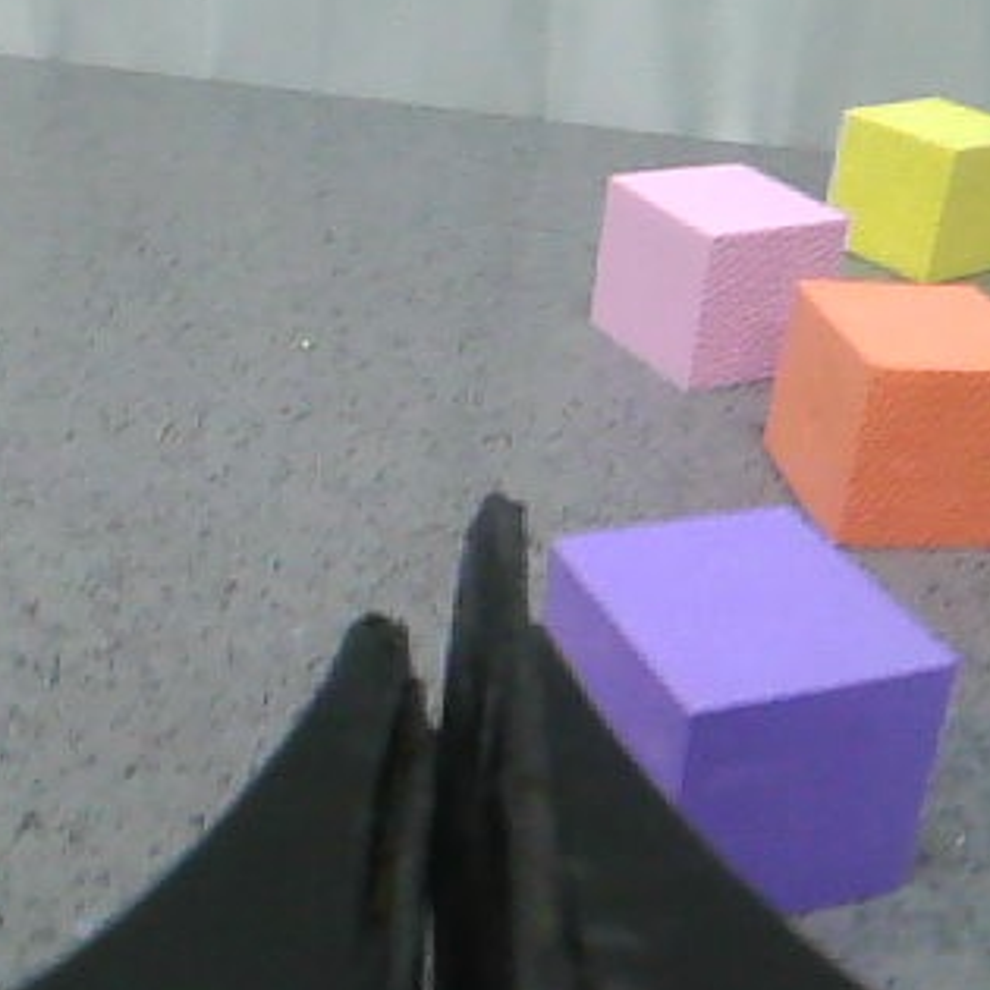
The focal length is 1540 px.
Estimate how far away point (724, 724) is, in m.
0.28
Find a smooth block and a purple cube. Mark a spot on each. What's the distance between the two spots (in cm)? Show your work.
Smooth block: at (708, 246), depth ≈ 50.7 cm
Purple cube: at (781, 696), depth ≈ 28.3 cm
Difference across the image ≈ 10.5 cm
Depth difference = 50.7 − 28.3 = 22.4 cm
Straight-line distance = √(difference across the image² + depth difference²) = √(10.5² + 22.4²) = 24.7 cm
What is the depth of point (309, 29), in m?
0.81
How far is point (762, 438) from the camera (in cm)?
50.6
